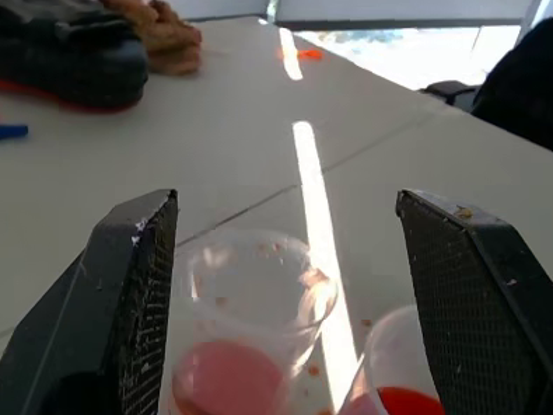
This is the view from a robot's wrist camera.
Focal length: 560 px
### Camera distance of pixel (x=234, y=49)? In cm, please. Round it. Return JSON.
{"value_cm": 81}

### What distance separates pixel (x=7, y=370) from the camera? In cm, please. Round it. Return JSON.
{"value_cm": 6}

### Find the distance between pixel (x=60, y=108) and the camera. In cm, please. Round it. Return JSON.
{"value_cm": 54}

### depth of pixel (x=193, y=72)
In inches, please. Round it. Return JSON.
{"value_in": 28}

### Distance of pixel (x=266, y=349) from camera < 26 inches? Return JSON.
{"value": true}

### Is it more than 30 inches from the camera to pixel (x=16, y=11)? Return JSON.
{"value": false}

